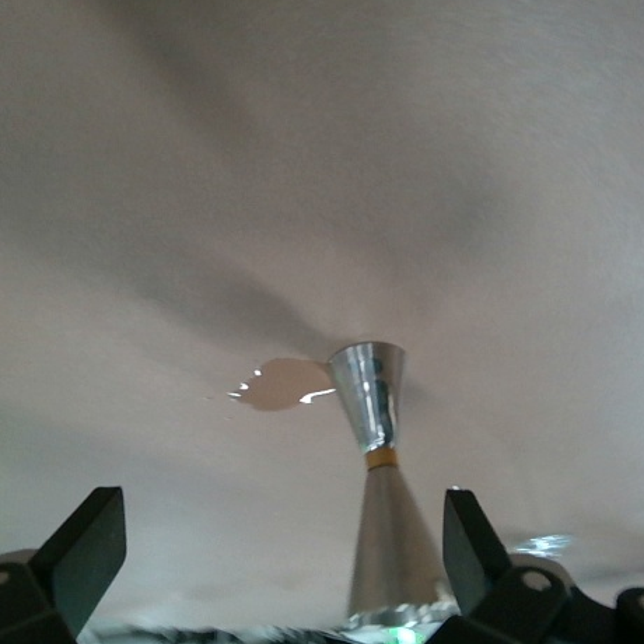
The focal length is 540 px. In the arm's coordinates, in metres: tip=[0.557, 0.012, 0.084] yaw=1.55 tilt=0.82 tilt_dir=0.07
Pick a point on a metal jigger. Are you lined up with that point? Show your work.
Metal jigger: pixel (399, 585)
Going straight down, the gripper lands at: (269, 291)
Error right in the picture: about 0.038 m
Error up in the picture: about -0.047 m
Picture right, in the arm's axes = (cos(yaw), sin(yaw)) = (cos(1.55), sin(1.55)) = (0.021, 1.000)
Picture up, in the arm's axes = (-sin(yaw), cos(yaw)) = (-1.000, 0.021)
Move = error right * picture right + error up * picture up = 0.038 * (0.021, 1.000) + (-0.047) * (-1.000, 0.021) = (0.048, 0.037) m
New position = tip + move = (0.557, 0.012) + (0.048, 0.037) = (0.605, 0.049) m
Length of the move = sqrt(0.048^2 + 0.037^2) = 0.061 m
Lined up (within 0.02 m)? 0.061 >= 0.02, so no
